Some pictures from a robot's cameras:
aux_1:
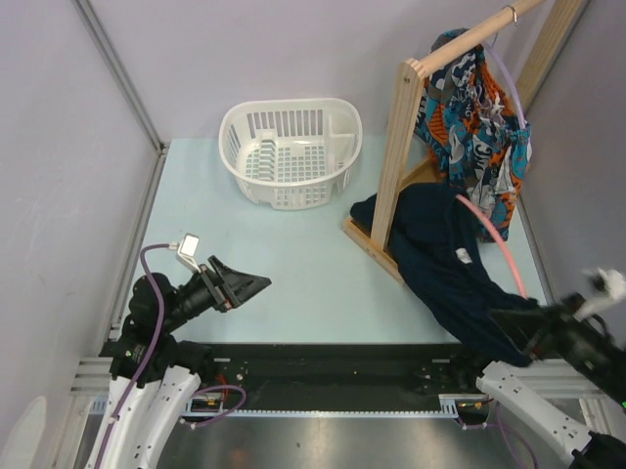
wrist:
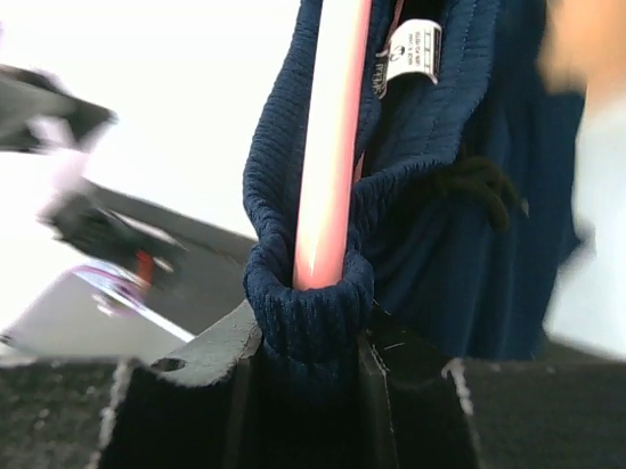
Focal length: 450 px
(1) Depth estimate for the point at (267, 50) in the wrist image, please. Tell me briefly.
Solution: Roughly 786mm from the viewpoint.
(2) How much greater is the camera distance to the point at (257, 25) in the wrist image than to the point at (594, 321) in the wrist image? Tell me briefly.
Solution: 420mm, approximately.
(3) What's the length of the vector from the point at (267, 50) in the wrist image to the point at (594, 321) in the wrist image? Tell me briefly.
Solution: I'd say 653mm.
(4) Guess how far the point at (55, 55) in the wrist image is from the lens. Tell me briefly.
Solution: The depth is 845mm.
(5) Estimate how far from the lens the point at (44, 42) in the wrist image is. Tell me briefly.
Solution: Looks like 826mm.
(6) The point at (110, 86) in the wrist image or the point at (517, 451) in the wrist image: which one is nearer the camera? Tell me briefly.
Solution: Pretty sure it's the point at (517, 451) in the wrist image.
